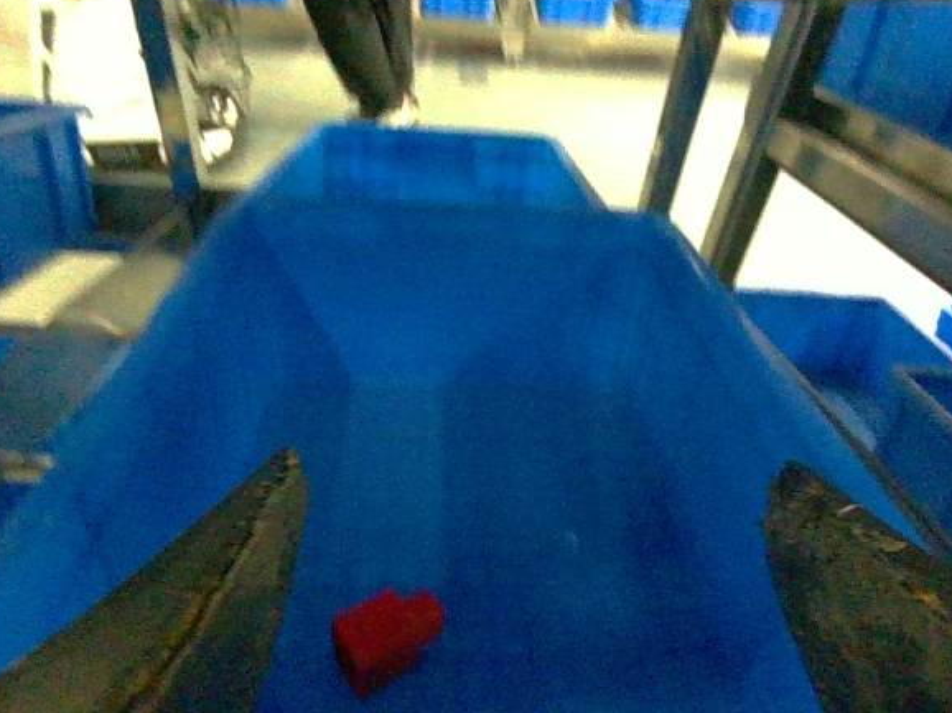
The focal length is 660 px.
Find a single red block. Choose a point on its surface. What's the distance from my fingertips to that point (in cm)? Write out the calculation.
Where the fingertips would meet: pixel (522, 483), depth ≈ 10.1 cm
Single red block: pixel (386, 636), depth ≈ 33.4 cm
Ahead = object depth − fingertip depth = 33.4 − 10.1 = 23.3 cm
Right of the fingertips ≈ -4.8 cm
Down from the fingertips ≈ 13.0 cm
Straight-line distance = √(ahead² + right² + down²) = √(23.3² + (-4.8)² + 13.0²) = 27.1 cm
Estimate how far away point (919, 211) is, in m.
0.609
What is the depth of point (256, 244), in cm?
48.2
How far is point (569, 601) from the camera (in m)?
0.409
